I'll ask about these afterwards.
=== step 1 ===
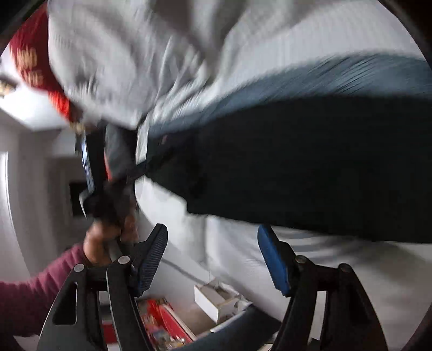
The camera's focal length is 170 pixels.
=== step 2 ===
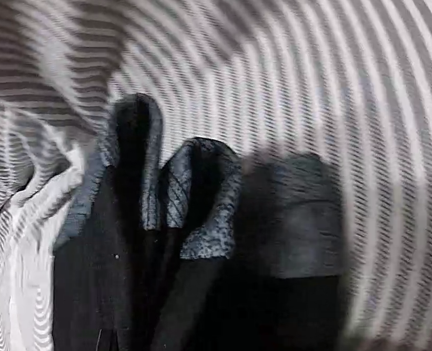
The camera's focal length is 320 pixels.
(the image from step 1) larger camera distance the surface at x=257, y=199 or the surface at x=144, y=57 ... the surface at x=144, y=57
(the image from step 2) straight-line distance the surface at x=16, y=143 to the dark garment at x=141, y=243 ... 36.5 cm
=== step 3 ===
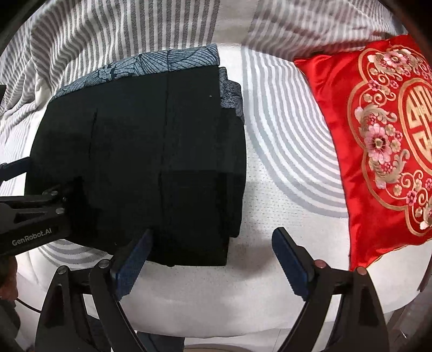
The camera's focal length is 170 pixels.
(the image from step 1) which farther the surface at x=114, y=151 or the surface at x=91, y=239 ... the surface at x=114, y=151
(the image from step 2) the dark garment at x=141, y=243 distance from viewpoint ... 10.9 cm
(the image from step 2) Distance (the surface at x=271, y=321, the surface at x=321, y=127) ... 11.1 cm
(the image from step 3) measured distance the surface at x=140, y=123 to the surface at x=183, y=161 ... 4.7 cm
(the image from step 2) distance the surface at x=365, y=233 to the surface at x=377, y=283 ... 2.5 cm
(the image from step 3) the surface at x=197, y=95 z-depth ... 11.8 cm
